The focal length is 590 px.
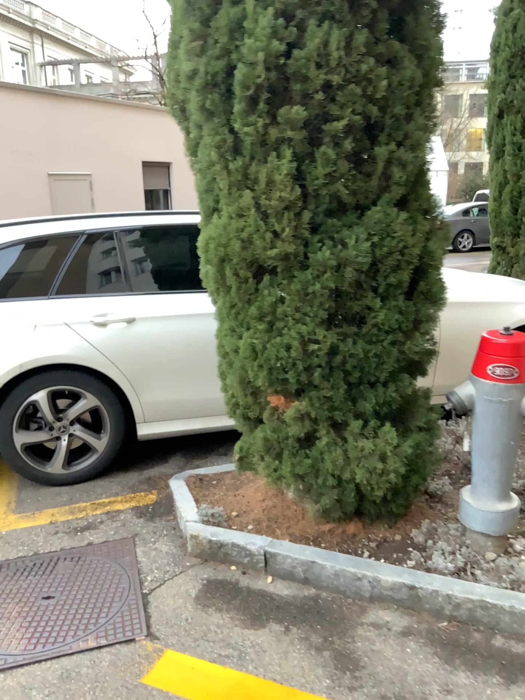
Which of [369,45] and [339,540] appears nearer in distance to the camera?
[369,45]

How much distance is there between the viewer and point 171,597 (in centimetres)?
220

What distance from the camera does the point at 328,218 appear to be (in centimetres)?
208

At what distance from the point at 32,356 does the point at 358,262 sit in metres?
1.85

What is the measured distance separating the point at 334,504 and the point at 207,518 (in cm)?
58

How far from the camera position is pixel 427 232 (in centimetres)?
222

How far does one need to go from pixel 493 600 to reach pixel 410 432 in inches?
27.5

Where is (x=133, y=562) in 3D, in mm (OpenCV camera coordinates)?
(-536, 882, 2453)

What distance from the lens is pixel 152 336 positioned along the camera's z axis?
318 centimetres

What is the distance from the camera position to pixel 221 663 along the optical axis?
1.87m

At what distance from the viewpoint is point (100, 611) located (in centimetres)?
214

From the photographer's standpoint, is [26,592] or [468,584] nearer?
[468,584]

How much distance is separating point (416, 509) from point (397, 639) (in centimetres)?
88

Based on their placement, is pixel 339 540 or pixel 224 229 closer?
pixel 224 229

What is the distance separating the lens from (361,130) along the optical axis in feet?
6.60

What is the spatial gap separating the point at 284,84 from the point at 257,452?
1.39 m

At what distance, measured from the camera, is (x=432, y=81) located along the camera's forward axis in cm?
198

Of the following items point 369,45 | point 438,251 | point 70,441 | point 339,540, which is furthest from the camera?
point 70,441

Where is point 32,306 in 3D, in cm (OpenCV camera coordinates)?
(-121, -23, 308)

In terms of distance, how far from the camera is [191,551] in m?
2.49

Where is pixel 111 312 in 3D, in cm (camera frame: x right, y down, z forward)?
(-81, -20, 314)

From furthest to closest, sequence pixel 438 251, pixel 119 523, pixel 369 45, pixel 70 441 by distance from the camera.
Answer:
pixel 70 441 > pixel 119 523 > pixel 438 251 > pixel 369 45

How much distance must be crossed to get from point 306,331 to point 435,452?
2.88 ft
